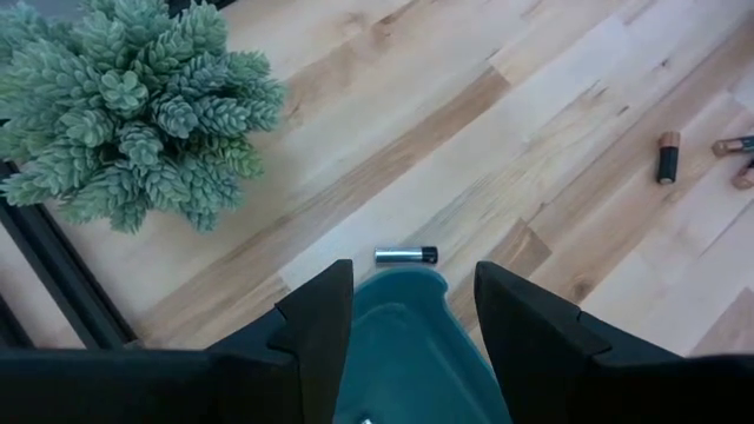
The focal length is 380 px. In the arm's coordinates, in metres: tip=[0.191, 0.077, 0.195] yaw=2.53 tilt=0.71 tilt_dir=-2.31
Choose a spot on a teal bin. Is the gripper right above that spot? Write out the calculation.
Teal bin: pixel (417, 375)
Where the gripper would land: (367, 328)
Offset right in the image ≈ 0.039 m
Offset up in the image ≈ -0.034 m
Image right, in the arm's axes = (cos(yaw), sin(yaw)) = (cos(2.53), sin(2.53)) = (-0.819, 0.574)
Image up, in the arm's axes = (-sin(yaw), cos(yaw)) = (-0.574, -0.819)
Move = offset right × image right + offset up × image up = 0.039 × (-0.819, 0.574) + (-0.034) × (-0.574, -0.819) = (-0.012, 0.050) m
Goal = tip + move = (0.191, 0.077) + (-0.012, 0.050) = (0.179, 0.127) m
Distance to move = √((-0.012)² + 0.050²) = 0.051 m
Lined up (within 0.02 m)? 0.051 ≥ 0.02, so no
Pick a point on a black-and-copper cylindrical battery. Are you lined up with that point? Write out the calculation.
Black-and-copper cylindrical battery: pixel (672, 137)
Where the gripper would land: (367, 328)
Offset right in the image ≈ 0.281 m
Offset up in the image ≈ 0.169 m
Image right, in the arm's axes = (cos(yaw), sin(yaw)) = (cos(2.53), sin(2.53)) = (-0.819, 0.574)
Image up, in the arm's axes = (-sin(yaw), cos(yaw)) = (-0.574, -0.819)
Move = offset right × image right + offset up × image up = 0.281 × (-0.819, 0.574) + 0.169 × (-0.574, -0.819) = (-0.327, 0.023) m
Goal = tip + move = (0.191, 0.077) + (-0.327, 0.023) = (-0.136, 0.100) m
Distance to move = √((-0.327)² + 0.023²) = 0.328 m
Lined up (within 0.02 m)? 0.328 ≥ 0.02, so no
